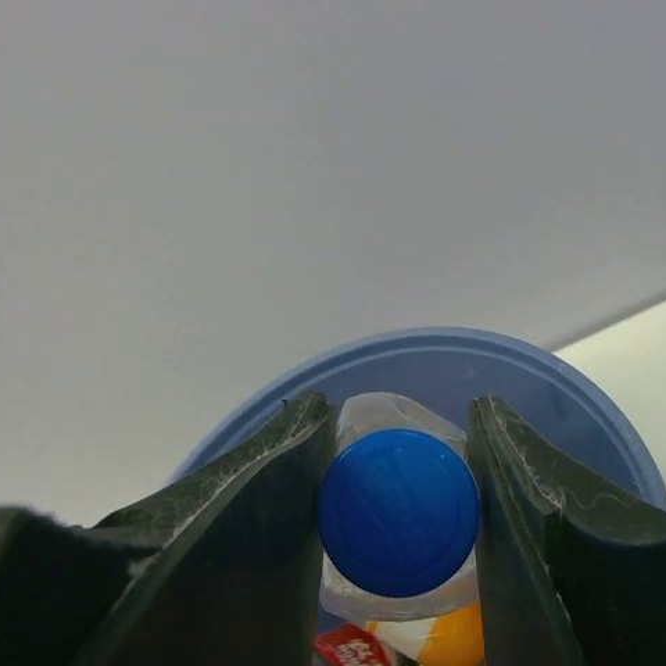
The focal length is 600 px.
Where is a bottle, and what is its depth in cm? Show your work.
Pixel: (398, 493)
Endpoints: (319, 507), (479, 507)
Apparent size = 479 - 319 = 160 px
Real size ≈ 2.8 cm
Depth = focal length · real size / apparent size = 600 · 2.8 / 160 = 10.5 cm
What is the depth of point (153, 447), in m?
0.602
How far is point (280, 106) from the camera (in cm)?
41.8
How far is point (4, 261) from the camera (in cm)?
44.6
